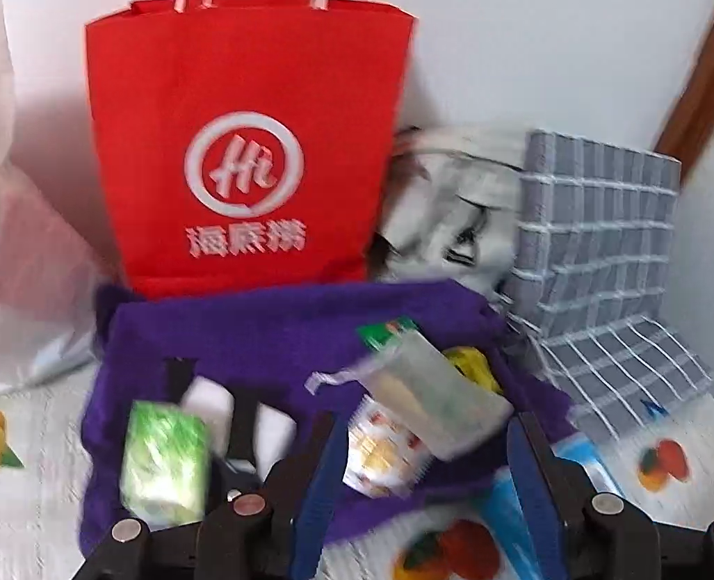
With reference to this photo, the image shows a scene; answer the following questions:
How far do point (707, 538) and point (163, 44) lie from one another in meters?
0.33

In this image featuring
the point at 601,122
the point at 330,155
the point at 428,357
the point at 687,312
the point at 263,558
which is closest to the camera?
the point at 263,558

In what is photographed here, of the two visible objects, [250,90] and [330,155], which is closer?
[250,90]

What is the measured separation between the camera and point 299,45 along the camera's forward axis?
0.25 metres

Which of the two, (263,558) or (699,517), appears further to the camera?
(699,517)

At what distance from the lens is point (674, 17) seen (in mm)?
365

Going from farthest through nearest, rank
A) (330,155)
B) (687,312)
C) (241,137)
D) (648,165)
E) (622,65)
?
(687,312) > (622,65) > (648,165) > (330,155) > (241,137)

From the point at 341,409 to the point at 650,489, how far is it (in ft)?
0.97

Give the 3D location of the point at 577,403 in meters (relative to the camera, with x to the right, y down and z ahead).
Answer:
(0.196, 0.102, 0.337)

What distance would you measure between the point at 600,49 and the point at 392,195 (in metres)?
0.33

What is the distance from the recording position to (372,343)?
35.3 centimetres

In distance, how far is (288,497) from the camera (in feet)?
0.26

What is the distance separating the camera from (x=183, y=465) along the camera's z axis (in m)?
0.24

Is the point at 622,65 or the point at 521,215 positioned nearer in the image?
the point at 521,215

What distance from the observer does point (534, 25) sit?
369mm

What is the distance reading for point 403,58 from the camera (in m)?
0.27

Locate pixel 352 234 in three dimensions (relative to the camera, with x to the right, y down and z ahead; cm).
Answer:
(-0.5, -4.8, 37.0)

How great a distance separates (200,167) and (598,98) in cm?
48.1

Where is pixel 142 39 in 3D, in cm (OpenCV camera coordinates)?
(-14.2, -15.7, 21.2)

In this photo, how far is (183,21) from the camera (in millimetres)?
213

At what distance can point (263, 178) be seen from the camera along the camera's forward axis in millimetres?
308

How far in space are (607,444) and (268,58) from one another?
402 mm

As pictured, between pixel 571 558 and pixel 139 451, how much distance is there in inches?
10.37
